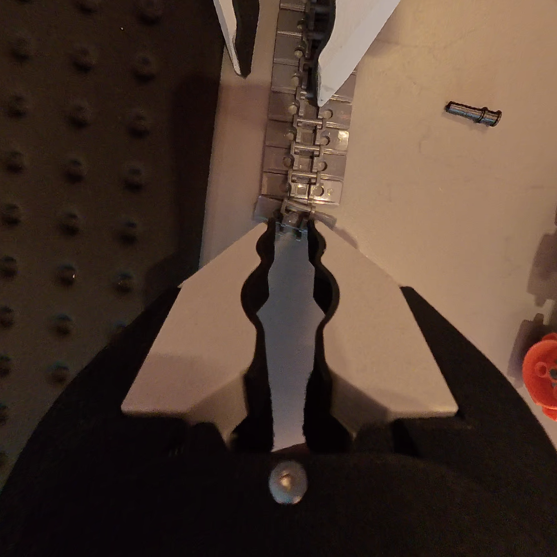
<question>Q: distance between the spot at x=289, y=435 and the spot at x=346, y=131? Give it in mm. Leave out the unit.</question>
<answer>155</answer>
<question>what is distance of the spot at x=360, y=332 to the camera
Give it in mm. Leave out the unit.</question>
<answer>81</answer>
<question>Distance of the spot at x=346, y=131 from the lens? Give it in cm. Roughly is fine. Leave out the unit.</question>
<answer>15</answer>
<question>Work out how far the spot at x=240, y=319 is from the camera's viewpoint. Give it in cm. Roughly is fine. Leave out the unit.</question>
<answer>8</answer>
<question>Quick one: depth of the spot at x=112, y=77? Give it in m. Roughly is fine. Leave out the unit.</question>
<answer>0.13</answer>
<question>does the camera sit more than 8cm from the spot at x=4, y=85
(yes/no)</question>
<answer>Yes</answer>
